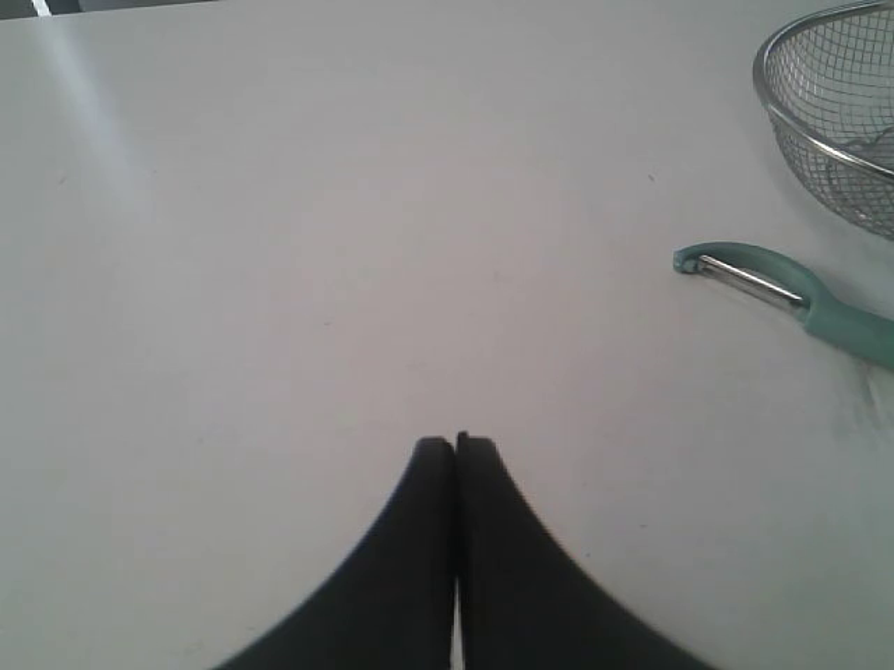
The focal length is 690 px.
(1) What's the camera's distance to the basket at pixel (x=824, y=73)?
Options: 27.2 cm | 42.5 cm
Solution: 42.5 cm
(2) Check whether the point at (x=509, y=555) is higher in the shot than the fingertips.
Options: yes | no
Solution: no
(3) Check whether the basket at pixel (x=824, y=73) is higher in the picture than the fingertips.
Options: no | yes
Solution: yes
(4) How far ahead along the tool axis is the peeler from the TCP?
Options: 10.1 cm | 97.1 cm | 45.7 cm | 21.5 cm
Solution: 21.5 cm
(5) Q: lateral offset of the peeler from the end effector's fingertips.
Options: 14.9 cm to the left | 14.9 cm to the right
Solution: 14.9 cm to the right
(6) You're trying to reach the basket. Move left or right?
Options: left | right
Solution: right
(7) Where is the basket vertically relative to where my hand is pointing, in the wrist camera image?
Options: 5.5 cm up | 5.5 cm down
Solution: 5.5 cm up
